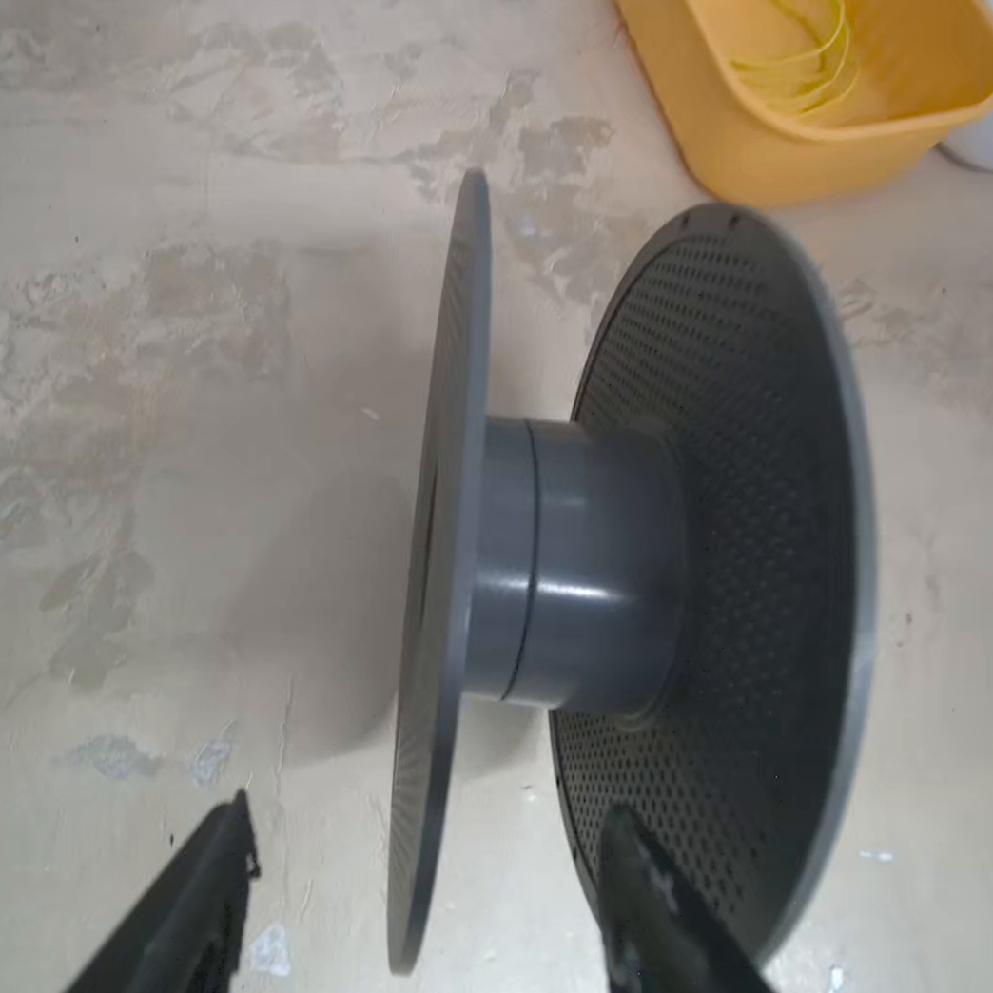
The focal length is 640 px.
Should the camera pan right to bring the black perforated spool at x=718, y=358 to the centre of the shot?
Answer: Yes.
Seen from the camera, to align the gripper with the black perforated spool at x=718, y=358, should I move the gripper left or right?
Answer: Right.
